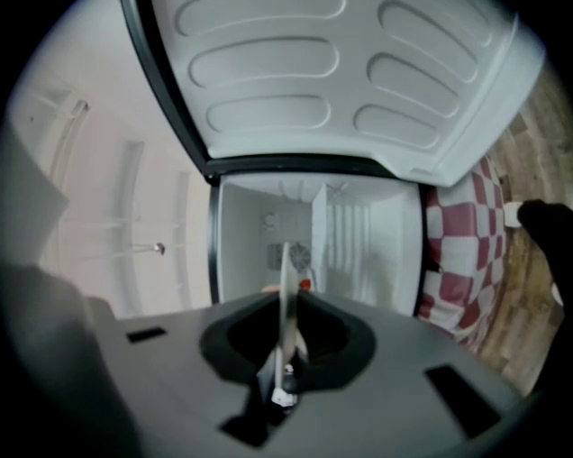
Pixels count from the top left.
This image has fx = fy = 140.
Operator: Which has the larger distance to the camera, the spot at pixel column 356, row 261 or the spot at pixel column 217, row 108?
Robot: the spot at pixel column 356, row 261
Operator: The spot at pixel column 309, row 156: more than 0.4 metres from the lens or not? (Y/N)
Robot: N
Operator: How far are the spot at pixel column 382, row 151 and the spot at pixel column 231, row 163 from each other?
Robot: approx. 0.212 metres
